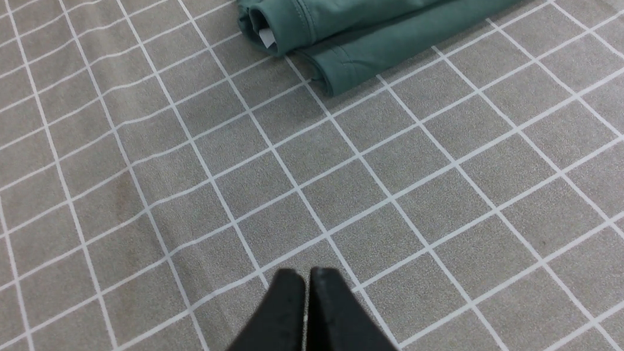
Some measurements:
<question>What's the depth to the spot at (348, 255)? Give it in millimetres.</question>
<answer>325mm</answer>
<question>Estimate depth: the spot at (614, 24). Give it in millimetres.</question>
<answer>392mm</answer>
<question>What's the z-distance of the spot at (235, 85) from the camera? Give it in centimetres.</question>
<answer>41.0cm</answer>
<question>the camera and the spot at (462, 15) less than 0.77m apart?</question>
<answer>yes</answer>
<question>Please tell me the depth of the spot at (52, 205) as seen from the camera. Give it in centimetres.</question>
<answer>37.4cm</answer>
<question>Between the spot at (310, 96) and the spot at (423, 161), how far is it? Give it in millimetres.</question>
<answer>98mm</answer>
